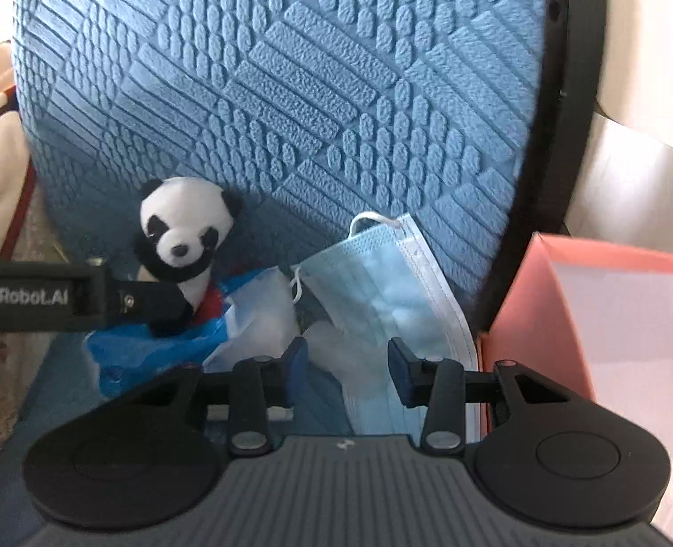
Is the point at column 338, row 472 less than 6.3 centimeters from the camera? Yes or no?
yes
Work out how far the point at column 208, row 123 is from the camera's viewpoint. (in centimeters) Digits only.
14.9
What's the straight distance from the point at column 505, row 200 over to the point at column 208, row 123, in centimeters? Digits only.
15.2
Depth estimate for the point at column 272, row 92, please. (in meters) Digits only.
0.133
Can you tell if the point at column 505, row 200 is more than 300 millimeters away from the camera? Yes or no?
no
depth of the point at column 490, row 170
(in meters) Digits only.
0.133
